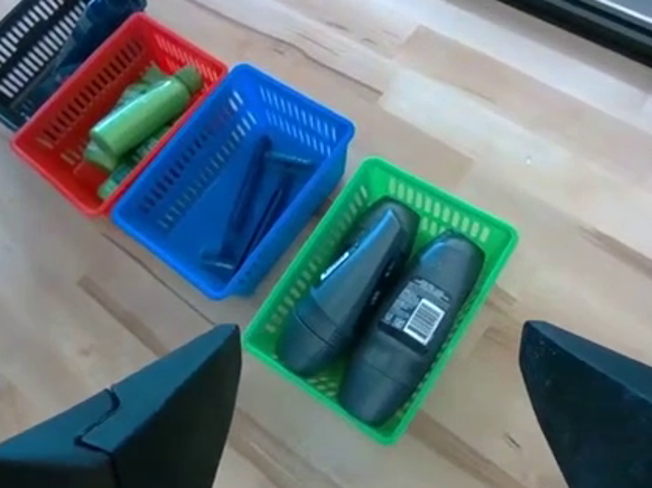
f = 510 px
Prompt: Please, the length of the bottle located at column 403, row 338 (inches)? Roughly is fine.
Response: Probably 5in.

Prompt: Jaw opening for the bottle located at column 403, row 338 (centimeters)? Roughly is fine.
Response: That'd be about 4cm.

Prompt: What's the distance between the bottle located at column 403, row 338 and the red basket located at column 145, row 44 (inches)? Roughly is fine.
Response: Straight line: 14in.

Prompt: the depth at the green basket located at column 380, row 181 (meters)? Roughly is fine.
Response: Close to 0.35m.

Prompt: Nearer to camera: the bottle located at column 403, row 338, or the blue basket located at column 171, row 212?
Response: The closer one is the bottle.

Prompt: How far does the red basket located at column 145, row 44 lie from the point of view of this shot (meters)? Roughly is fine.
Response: Somewhere near 0.43m.

